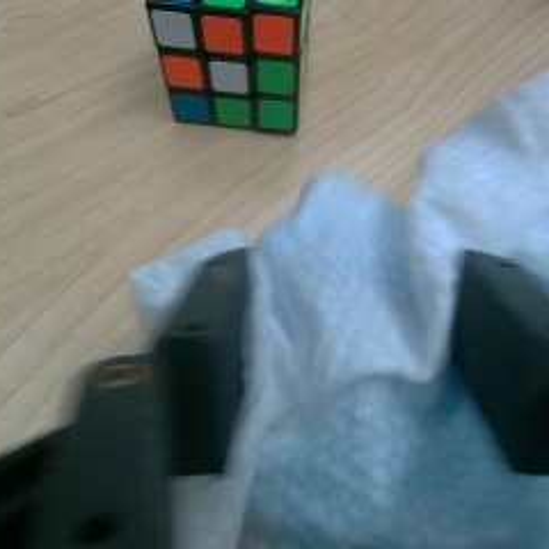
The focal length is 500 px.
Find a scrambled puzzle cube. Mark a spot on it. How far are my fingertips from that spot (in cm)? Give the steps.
Where the fingertips would meet: pixel (351, 308), depth ≈ 11.4 cm
Scrambled puzzle cube: pixel (229, 40), depth ≈ 18.3 cm
Ahead = object depth − fingertip depth = 18.3 − 11.4 = 6.9 cm
Right of the fingertips ≈ -3.9 cm
Down from the fingertips ≈ -9.5 cm
Total distance = √(ahead² + right² + down²) = √(6.9² + (-3.9)² + (-9.5)²) = 12.4 cm
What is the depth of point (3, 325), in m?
0.169
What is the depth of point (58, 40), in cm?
24.7
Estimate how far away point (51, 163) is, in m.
0.207
